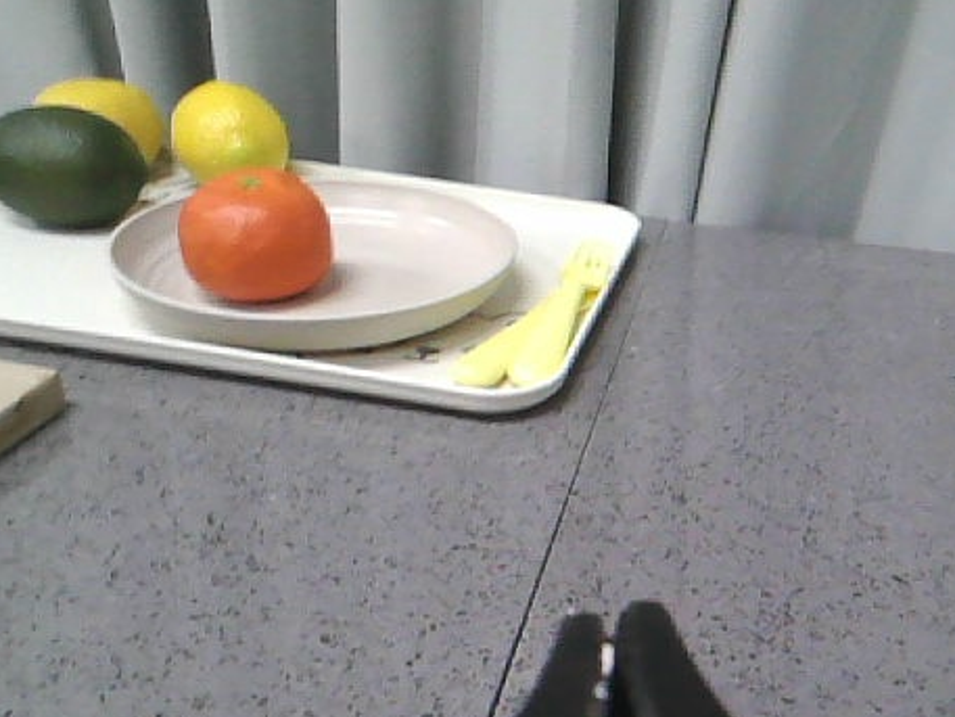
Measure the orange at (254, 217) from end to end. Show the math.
Real size ≈ 6.5 cm
Edges: (254, 168), (254, 302)
Size in the image = 302 − 168 = 134 px
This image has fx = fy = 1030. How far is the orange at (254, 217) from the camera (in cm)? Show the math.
Distance from the camera = focal length × real size ÷ size in the image = 1030 × 6.5 ÷ 134 = 50.0 cm
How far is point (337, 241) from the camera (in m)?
0.598
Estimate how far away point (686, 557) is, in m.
0.369
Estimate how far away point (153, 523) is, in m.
0.363
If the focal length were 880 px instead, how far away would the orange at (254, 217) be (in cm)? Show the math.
Distance from the camera = focal length × real size ÷ size in the image = 880 × 6.5 ÷ 134 = 42.7 cm
